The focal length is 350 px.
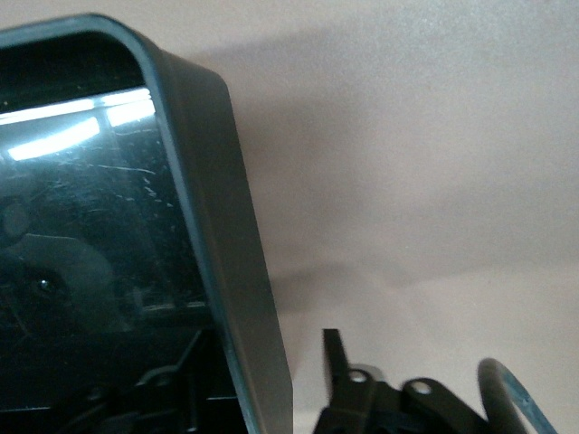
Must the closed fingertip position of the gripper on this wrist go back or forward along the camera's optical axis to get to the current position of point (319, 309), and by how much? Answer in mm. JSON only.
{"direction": "forward", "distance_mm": 66}

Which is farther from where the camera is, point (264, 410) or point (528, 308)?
point (528, 308)

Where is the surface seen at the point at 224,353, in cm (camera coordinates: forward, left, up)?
(10.8, 2.1, -4.2)

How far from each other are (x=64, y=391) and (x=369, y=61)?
29.2cm

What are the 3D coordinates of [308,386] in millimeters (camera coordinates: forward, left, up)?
(255, -12, -123)

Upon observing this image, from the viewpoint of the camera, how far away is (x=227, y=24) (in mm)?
172

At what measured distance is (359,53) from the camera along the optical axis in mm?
171

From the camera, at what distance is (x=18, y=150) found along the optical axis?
0.190m

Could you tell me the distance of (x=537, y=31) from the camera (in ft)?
0.528

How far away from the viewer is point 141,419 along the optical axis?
0.089m

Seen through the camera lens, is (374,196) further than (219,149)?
Yes

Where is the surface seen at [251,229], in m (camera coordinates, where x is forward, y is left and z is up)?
(0.181, 0.021, -0.006)

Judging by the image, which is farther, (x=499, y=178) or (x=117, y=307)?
(x=117, y=307)

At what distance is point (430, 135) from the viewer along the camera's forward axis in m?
0.183

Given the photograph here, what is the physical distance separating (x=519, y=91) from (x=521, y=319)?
0.459 feet

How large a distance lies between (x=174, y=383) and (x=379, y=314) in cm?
14.8

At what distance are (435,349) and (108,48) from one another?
0.243 meters

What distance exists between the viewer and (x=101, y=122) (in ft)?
0.594

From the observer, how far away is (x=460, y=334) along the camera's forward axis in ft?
0.747

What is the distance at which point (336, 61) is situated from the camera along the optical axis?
17.3 cm

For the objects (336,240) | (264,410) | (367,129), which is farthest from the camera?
(336,240)

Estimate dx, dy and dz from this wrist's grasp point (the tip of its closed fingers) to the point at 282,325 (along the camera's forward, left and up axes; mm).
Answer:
(72, -5, -13)

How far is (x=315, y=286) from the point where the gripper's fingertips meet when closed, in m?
0.067

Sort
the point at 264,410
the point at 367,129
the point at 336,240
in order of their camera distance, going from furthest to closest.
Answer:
1. the point at 336,240
2. the point at 367,129
3. the point at 264,410

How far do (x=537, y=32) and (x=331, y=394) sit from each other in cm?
18.2

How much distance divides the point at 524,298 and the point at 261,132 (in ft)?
0.618

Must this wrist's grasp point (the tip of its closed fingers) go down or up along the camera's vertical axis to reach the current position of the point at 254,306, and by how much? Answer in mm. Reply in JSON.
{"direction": "up", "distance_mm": 23}
